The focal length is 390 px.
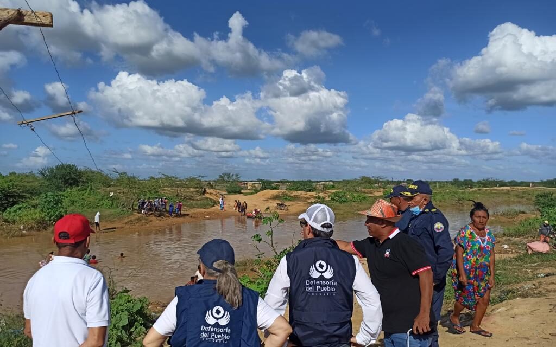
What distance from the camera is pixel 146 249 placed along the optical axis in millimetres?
18422

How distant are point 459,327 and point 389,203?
3.13 meters

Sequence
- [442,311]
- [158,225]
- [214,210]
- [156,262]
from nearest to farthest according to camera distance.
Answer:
[442,311], [156,262], [158,225], [214,210]

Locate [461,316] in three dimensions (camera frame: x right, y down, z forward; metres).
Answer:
(3.02, 2.35, 6.33)

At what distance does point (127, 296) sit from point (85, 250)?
13.2ft

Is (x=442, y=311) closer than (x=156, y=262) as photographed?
Yes

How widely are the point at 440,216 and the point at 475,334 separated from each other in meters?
2.31

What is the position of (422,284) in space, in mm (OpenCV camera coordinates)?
(1138, 877, 3043)

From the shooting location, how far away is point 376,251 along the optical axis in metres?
3.27

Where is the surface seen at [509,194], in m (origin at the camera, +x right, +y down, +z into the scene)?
(31.96, 2.97, 53.31)

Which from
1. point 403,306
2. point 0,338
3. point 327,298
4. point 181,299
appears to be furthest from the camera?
point 0,338

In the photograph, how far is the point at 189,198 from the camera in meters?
36.8

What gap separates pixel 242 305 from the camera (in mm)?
2227

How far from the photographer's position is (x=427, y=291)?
3041 millimetres

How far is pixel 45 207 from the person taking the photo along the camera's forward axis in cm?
2419

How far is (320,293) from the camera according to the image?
2.62 metres

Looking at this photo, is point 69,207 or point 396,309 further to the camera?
point 69,207

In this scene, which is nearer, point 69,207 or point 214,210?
point 69,207

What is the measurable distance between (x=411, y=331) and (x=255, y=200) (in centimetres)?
3855

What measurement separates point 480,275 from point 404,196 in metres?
1.76

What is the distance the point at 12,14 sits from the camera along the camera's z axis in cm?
795

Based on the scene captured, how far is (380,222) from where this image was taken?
319cm

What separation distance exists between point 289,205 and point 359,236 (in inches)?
678
